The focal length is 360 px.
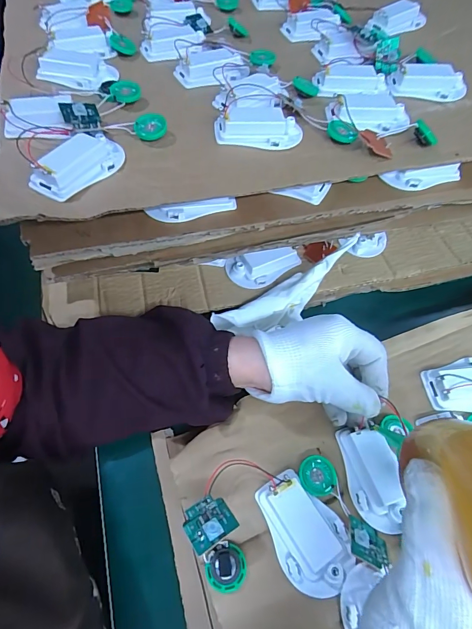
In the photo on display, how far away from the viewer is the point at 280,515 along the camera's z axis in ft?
0.838

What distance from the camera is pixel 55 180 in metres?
0.274

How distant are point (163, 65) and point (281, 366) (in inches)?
14.08

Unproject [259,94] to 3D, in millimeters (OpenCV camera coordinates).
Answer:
(22, -209, 349)

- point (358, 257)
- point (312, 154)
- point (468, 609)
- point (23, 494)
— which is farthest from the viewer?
point (358, 257)

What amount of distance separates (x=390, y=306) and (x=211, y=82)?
303 mm

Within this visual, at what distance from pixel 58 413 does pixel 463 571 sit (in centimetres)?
26.6

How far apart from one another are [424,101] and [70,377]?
424 millimetres

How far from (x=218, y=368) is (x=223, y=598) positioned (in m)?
0.155

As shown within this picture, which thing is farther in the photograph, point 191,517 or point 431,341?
point 431,341

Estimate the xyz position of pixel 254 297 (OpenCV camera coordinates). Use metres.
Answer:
(0.019, -0.016, 0.362)

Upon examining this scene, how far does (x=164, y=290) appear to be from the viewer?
1.218 feet

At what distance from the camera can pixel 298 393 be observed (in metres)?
0.266

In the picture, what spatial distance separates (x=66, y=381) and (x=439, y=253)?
0.392 meters

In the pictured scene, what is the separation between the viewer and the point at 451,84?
1.225ft

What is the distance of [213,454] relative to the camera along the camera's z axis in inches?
11.24

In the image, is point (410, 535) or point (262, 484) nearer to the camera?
point (410, 535)

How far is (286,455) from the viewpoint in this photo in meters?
0.290

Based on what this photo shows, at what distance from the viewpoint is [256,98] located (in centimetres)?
34.8

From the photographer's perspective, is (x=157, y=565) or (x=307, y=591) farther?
(x=157, y=565)

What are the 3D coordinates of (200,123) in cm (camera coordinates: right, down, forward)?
(-3.4, -18.1, 34.8)

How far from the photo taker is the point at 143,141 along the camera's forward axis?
0.323m

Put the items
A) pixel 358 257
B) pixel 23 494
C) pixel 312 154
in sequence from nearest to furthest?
pixel 23 494
pixel 312 154
pixel 358 257
